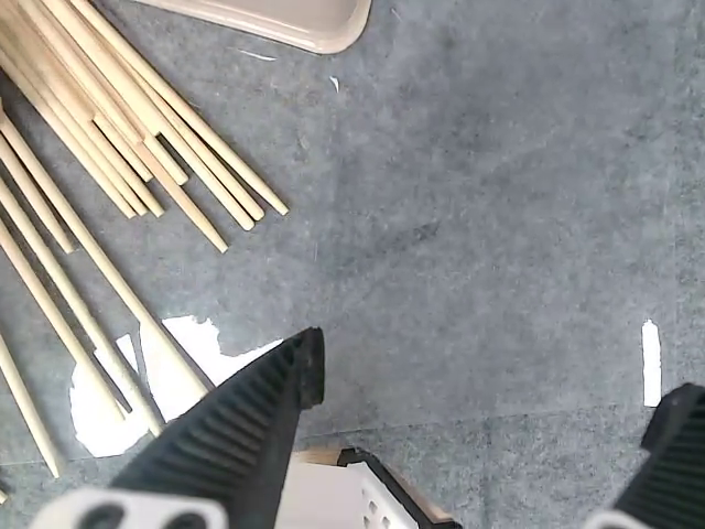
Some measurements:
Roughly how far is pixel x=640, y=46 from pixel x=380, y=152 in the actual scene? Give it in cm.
12.9 cm
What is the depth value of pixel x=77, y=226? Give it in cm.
23.4 cm
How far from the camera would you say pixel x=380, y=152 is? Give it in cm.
23.4 cm
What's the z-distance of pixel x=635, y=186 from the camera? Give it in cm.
24.1 cm
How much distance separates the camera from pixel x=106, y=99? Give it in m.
0.222 m
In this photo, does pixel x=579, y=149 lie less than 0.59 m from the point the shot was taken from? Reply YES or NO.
YES
